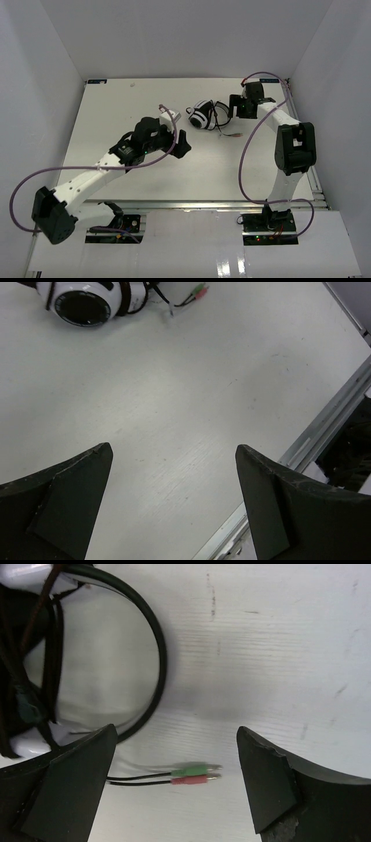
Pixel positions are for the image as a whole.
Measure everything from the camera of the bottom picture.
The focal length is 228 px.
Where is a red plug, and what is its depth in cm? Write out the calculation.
Pixel: (193, 780)
Edge pixels: (171, 782), (220, 777)
Apparent size = √((220 - 171)² + (782 - 777)²) = 49 px
Actual size ≈ 4.9 cm
Depth = focal length × actual size / apparent size = 228 × 4.9 / 49 = 22.8 cm
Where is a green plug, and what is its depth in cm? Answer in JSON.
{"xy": [196, 769], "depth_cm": 21.9}
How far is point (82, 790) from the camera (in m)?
0.102
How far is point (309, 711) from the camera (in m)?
0.193
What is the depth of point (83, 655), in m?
0.212
